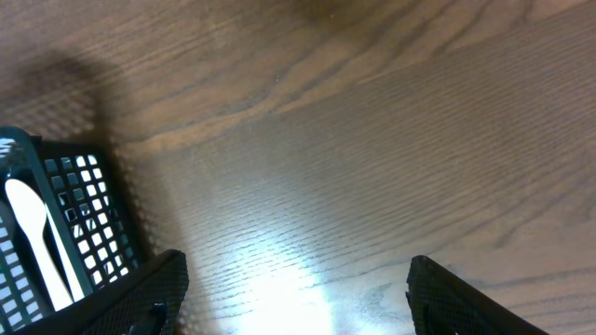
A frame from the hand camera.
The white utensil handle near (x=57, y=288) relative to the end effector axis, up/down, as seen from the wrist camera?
Down 0.149 m
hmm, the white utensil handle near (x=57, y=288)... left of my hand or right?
Left
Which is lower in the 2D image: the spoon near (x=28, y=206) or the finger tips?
The finger tips
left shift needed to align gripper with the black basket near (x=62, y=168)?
Yes
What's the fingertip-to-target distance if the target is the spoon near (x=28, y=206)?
0.296 m
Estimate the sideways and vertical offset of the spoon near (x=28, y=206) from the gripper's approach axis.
Left 0.241 m, down 0.073 m
